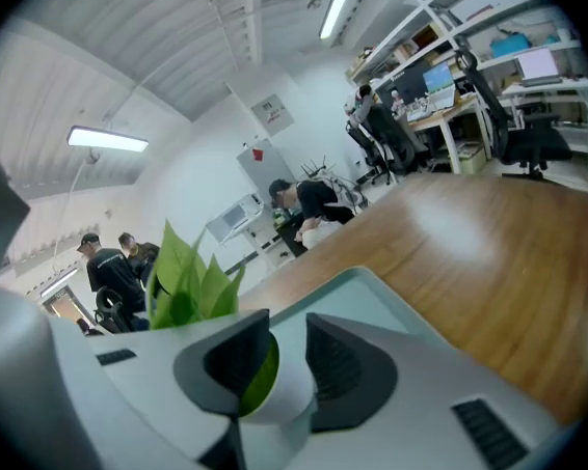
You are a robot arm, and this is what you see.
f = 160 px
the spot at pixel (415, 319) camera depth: 0.134 m
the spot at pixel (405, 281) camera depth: 0.193 m
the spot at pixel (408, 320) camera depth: 0.143 m
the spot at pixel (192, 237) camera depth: 2.733 m
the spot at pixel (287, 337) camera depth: 0.230 m
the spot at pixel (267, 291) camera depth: 0.378 m
